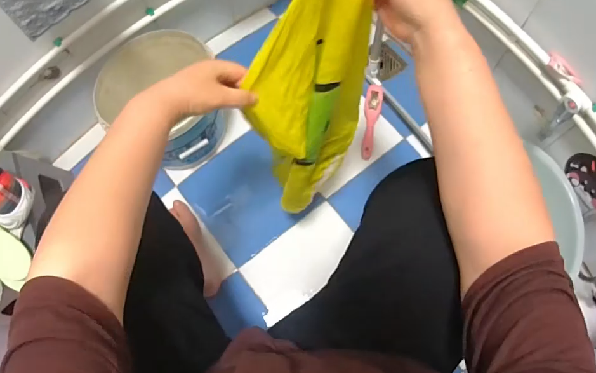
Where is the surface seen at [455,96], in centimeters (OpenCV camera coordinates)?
(13.3, -8.0, 30.9)

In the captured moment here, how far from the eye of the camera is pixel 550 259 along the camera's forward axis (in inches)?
11.19

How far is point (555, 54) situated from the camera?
57.3cm

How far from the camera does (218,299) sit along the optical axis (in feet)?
2.654

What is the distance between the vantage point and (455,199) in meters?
0.335

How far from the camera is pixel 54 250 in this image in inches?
10.49

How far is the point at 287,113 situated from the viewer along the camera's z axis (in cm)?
46.5

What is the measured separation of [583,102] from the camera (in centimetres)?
55.2

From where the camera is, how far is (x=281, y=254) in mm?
832

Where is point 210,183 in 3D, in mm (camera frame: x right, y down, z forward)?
(-213, -9, 944)

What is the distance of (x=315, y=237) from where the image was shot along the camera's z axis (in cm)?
85.0

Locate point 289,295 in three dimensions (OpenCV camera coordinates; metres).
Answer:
(-0.019, 0.233, 0.819)
